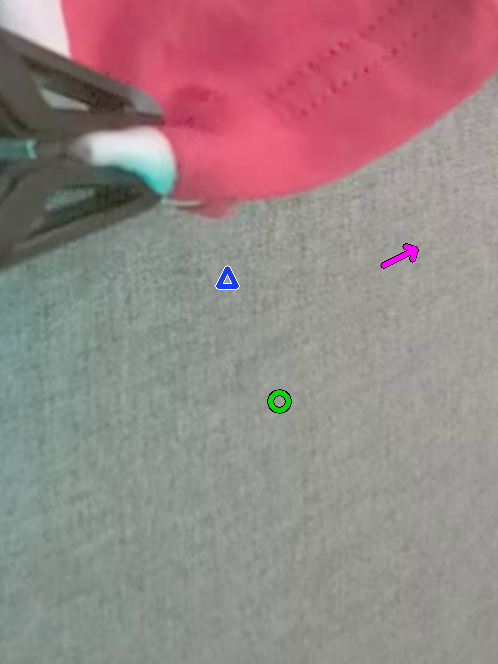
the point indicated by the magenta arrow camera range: 19.6 centimetres.
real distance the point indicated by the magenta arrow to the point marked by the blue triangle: 6.4 centimetres.
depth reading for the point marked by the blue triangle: 15.2 centimetres.
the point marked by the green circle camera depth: 17.0 centimetres.
